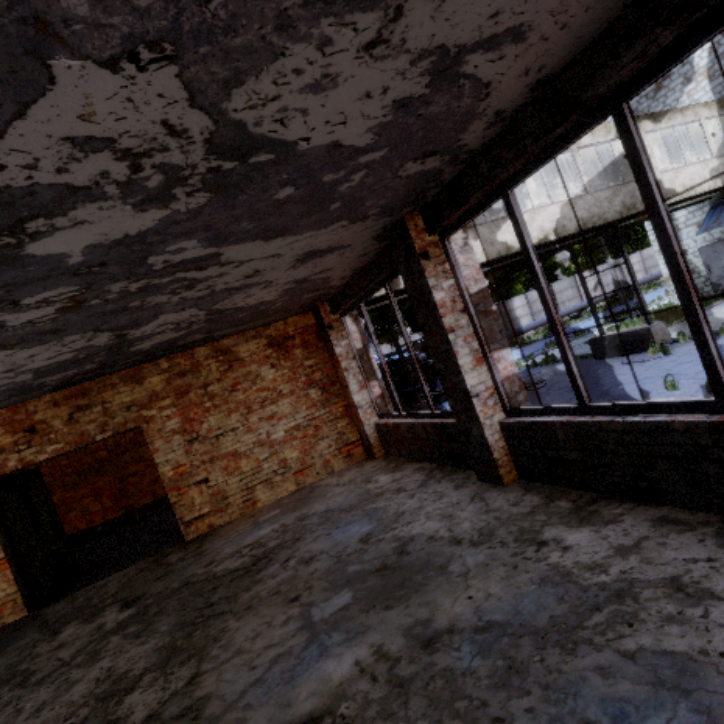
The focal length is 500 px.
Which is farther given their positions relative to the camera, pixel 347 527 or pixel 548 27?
pixel 347 527

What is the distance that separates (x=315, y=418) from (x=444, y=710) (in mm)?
7613

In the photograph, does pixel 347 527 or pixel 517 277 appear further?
pixel 517 277

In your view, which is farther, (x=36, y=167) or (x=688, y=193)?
(x=688, y=193)

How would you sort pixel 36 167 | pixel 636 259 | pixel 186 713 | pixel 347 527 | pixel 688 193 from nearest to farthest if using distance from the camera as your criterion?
pixel 36 167, pixel 186 713, pixel 347 527, pixel 688 193, pixel 636 259

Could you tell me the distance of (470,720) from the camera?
245cm

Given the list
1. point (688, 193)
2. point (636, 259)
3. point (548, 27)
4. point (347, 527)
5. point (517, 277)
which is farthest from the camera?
point (636, 259)

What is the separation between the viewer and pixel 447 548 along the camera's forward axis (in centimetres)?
447

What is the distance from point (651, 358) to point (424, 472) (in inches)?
424

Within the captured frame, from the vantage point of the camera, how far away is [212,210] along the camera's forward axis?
357 cm

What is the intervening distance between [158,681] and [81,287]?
3260 millimetres

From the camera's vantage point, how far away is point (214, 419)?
31.3 ft

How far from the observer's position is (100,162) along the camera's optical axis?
2.54 metres

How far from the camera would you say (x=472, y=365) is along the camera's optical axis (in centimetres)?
546

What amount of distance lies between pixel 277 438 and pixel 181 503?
1986 millimetres

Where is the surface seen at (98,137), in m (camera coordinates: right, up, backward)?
(-1.16, 1.00, -2.34)

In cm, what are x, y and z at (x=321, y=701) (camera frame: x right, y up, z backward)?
(-23, -207, -310)

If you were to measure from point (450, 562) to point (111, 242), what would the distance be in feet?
11.7

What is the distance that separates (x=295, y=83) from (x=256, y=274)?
11.5 ft

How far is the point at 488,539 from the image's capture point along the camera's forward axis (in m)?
4.32

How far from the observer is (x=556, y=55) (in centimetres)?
296

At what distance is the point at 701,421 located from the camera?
310 centimetres

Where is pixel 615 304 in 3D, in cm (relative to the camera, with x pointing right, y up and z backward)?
(2234, 504, -4164)
